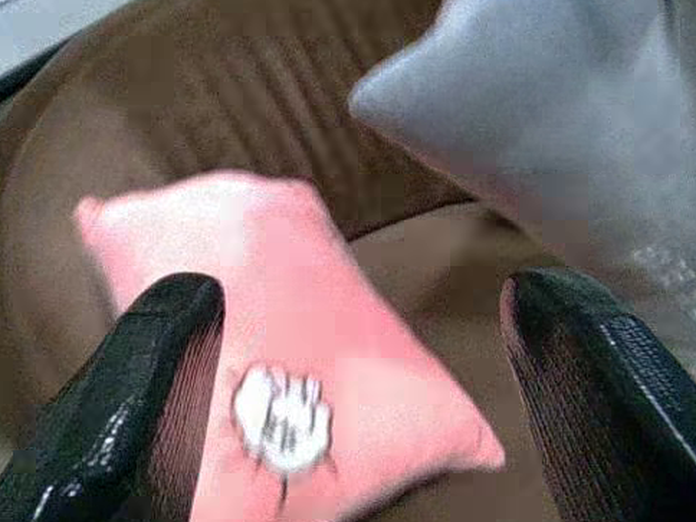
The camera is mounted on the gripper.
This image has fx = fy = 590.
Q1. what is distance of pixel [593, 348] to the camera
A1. 76 mm

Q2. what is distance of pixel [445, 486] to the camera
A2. 535 mm

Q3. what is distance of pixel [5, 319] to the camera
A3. 524 mm

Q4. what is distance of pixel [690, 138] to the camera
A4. 407 mm

